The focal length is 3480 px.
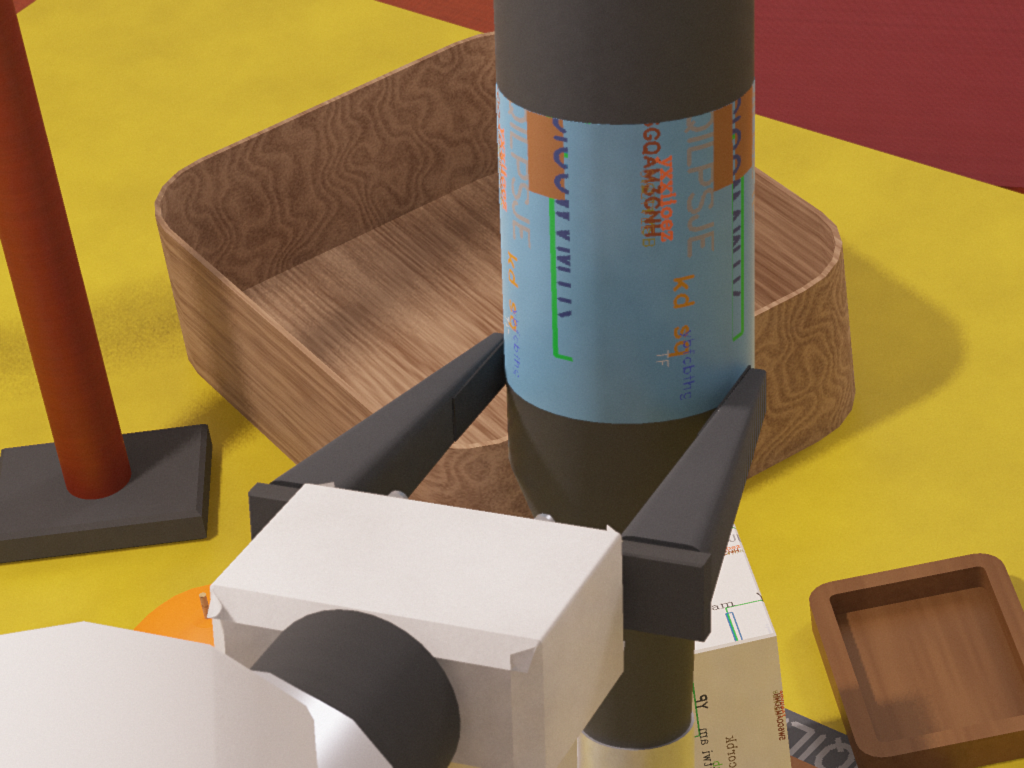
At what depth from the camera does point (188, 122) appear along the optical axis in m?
1.623

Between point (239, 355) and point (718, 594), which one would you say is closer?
point (718, 594)

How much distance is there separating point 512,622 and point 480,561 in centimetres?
2.6

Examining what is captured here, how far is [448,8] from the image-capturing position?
3427mm

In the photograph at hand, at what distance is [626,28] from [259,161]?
0.715 m

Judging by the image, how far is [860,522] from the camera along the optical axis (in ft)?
4.365

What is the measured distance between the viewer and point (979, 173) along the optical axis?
10.023 feet

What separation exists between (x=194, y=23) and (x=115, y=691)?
1.118 meters

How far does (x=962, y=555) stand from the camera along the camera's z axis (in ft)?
4.289

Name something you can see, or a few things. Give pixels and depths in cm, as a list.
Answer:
- bottle (624, 282): 79.9 cm

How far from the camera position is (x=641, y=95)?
2.556 ft

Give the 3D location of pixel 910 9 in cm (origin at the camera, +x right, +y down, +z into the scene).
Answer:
(34.0, -31.9, 297.2)

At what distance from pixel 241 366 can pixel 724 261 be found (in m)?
0.624

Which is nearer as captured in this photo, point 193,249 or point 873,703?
point 873,703

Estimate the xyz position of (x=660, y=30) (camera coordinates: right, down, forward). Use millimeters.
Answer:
(33, -78, 773)

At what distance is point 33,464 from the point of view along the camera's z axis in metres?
1.403

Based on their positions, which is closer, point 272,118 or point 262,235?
point 262,235

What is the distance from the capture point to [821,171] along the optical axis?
1.523 m
